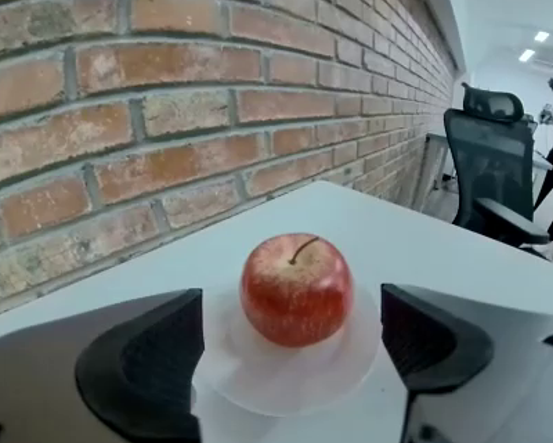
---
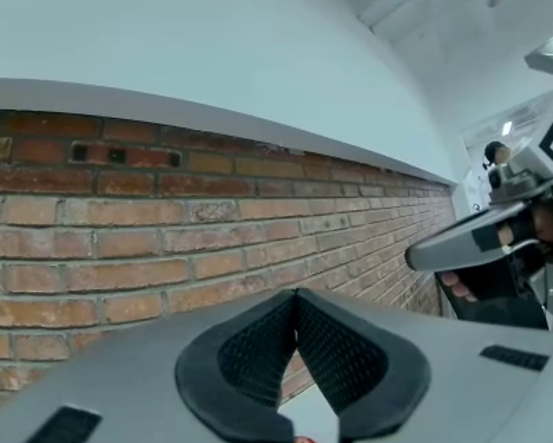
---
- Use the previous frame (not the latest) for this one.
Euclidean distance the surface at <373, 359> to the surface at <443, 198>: 253.4 centimeters.
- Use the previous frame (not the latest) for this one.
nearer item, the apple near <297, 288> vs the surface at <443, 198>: The apple near <297, 288>.
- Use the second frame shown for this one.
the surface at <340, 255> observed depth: 66.4 centimeters.
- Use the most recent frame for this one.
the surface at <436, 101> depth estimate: 210.3 centimeters.
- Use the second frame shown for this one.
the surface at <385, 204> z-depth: 92.2 centimeters.
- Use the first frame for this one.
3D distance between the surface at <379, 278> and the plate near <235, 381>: 15.9 centimeters.
